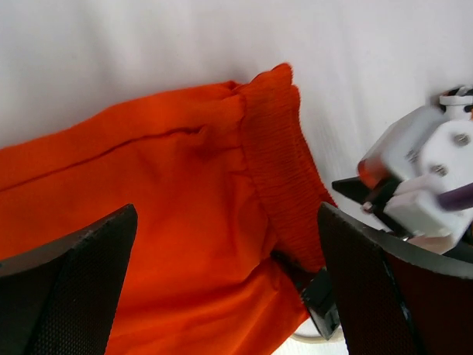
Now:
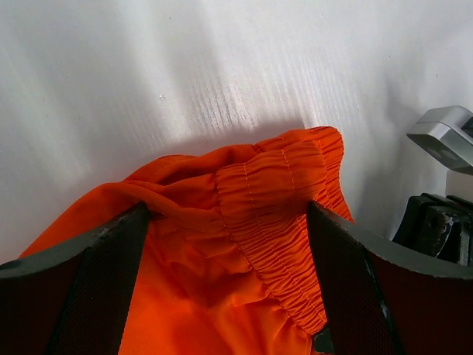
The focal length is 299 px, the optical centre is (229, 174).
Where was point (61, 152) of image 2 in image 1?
[121, 66]
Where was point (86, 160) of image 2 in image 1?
[134, 73]
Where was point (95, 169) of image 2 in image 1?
[139, 79]
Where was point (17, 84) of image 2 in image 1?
[103, 25]
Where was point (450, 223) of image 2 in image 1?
moved
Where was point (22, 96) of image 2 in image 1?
[105, 31]
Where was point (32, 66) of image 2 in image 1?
[112, 16]
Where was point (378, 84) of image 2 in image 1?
[325, 56]
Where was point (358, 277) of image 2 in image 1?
on the gripper
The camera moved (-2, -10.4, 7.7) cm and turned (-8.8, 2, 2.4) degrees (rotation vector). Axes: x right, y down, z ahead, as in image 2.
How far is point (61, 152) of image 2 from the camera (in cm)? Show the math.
Same point in image 1: (121, 66)
Lens distortion: small
Corrected for the turn = (121, 66) rotated by (8.8, -2, -2.4) degrees = (95, 14)
Disparity in y = 14 - 152 = -138 px
Pixels from centre = 14 - 174 = -160 px
Depth = (focal length * move down - pixels from centre * move ahead) / disparity = (299 * (-10.4) - (-160) * 7.7) / (-138) = (-3109.6 - (-1232)) / (-138) = -1877.6 / (-138) = 13.6 cm
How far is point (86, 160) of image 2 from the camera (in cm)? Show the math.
Same point in image 1: (134, 73)
Lens distortion: small
Corrected for the turn = (134, 73) rotated by (8.8, -2, -2.4) degrees = (110, 22)
Disparity in y = 22 - 160 = -138 px
Pixels from centre = 22 - 174 = -152 px
Depth = (focal length * move down - pixels from centre * move ahead) / disparity = (299 * (-10.4) - (-152) * 7.7) / (-138) = (-3109.6 - (-1170.4)) / (-138) = -1939.2 / (-138) = 14.1 cm
